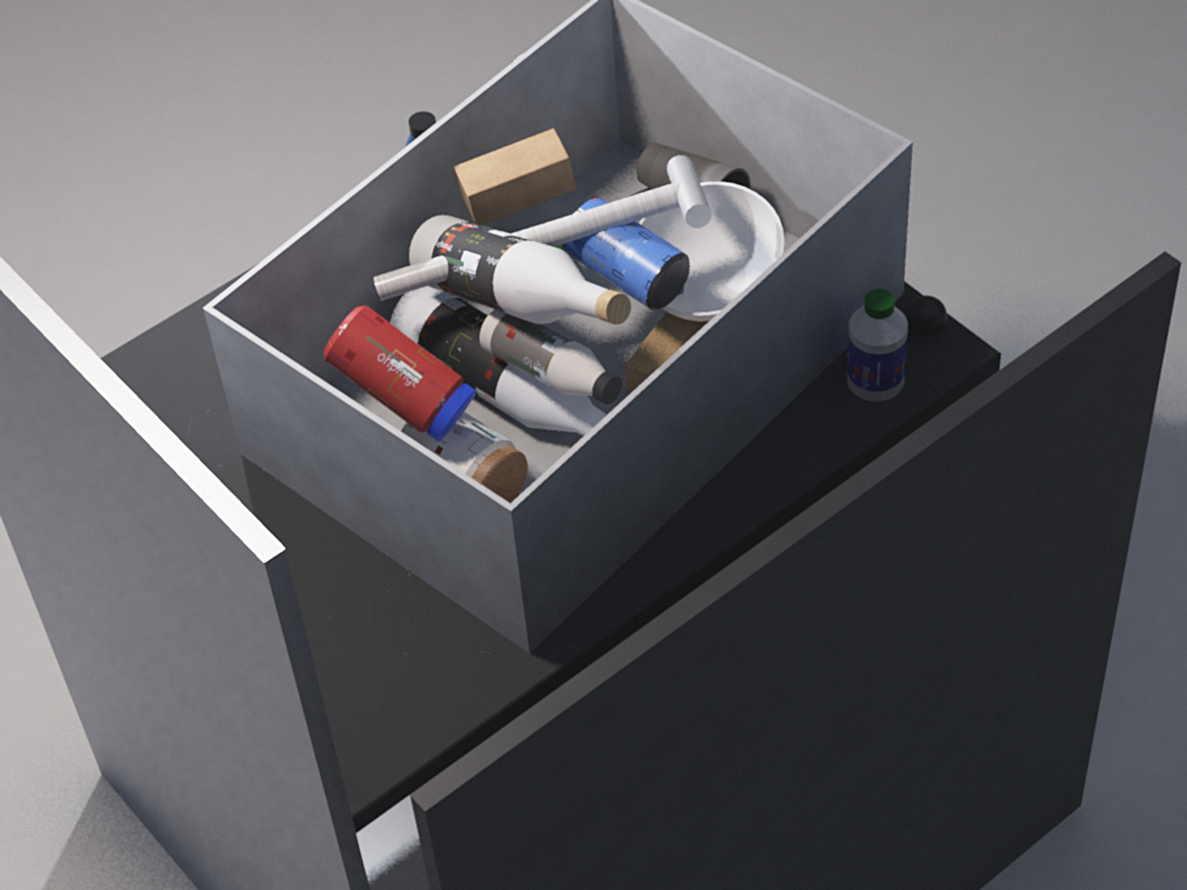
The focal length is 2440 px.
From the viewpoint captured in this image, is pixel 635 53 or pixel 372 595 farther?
pixel 635 53

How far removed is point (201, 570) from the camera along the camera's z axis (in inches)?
81.32

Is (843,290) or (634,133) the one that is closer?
(843,290)

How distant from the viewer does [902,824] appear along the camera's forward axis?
102.50 inches

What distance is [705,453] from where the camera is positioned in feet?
7.924

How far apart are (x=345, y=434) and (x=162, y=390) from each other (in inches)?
13.96

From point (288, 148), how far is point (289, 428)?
1.490 m

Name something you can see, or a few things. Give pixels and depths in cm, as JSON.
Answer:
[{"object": "bottle", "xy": [483, 370], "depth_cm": 247.9}]

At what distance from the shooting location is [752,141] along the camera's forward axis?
2608 millimetres

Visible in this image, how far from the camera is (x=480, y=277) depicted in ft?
7.849

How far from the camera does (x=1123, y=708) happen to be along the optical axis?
304.9cm

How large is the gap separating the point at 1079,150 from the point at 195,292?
134.7 cm

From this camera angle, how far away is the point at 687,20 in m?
3.937

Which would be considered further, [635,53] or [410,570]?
[635,53]

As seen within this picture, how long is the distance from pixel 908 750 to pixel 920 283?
1187 millimetres

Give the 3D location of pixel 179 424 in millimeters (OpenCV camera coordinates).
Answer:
(-431, -21, 2541)

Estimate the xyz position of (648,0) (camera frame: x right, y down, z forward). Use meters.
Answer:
(0.090, -0.725, 3.974)

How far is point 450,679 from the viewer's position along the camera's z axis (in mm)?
2315
